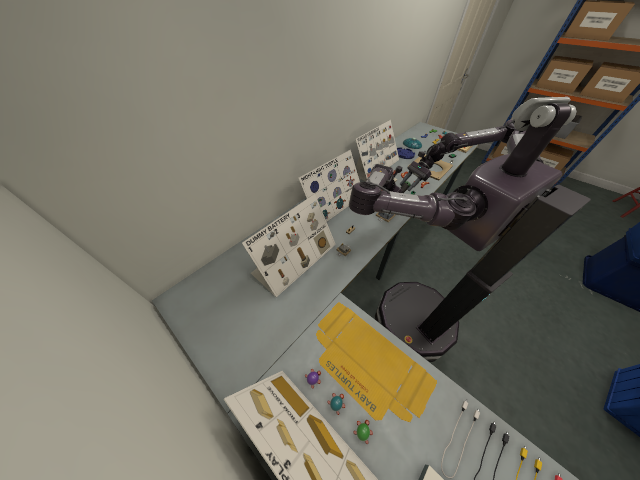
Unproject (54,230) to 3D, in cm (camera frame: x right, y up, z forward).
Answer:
(-74.5, 2.7, 63.8)

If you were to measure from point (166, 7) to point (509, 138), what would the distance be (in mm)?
1349

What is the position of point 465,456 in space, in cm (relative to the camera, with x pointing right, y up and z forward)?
(44.2, -65.8, 69.2)

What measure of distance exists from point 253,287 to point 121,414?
0.73 m

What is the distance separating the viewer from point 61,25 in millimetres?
499

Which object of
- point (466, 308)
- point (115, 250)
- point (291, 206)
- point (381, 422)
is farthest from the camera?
point (291, 206)

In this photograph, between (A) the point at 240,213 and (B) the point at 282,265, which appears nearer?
(B) the point at 282,265

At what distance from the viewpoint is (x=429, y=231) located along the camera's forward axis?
94.42 inches

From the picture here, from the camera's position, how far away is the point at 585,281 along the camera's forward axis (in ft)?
6.58

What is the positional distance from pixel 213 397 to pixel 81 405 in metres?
0.65

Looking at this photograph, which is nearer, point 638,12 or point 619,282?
point 619,282

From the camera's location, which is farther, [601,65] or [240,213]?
[601,65]

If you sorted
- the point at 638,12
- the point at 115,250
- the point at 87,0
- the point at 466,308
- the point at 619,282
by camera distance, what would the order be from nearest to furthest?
the point at 87,0 → the point at 115,250 → the point at 466,308 → the point at 619,282 → the point at 638,12

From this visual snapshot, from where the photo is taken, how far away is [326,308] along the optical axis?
998 millimetres

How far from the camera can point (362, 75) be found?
1317 mm

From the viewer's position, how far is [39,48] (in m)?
0.49

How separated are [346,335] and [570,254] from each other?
2.67 metres

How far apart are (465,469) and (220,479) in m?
0.70

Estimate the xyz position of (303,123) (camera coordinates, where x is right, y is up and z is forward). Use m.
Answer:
(-0.085, 0.598, 1.168)

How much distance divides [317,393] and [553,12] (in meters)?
4.22

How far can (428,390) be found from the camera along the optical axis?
80.0 cm

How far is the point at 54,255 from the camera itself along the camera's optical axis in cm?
52.1

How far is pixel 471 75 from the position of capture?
110.92 inches
